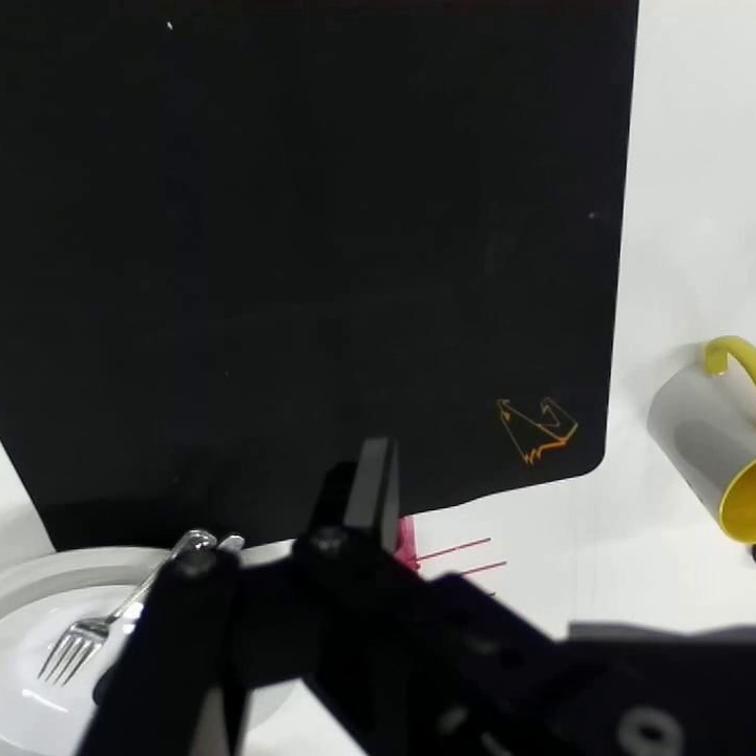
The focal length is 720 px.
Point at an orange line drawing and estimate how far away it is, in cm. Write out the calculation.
Pixel: (546, 434)
Opposite edges: (509, 436), (560, 408)
Apparent size = sqrt((560 - 509)^2 + (436 - 408)^2) = 58 px
Actual size ≈ 4.0 cm
Depth = focal length * actual size / apparent size = 720 * 4.0 / 58 = 49.7 cm
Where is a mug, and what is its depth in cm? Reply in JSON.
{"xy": [728, 449], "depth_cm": 43.4}
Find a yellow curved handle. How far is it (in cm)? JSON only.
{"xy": [723, 348], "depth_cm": 45.5}
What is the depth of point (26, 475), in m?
0.426
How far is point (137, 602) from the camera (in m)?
0.463
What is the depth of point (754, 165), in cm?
42.3
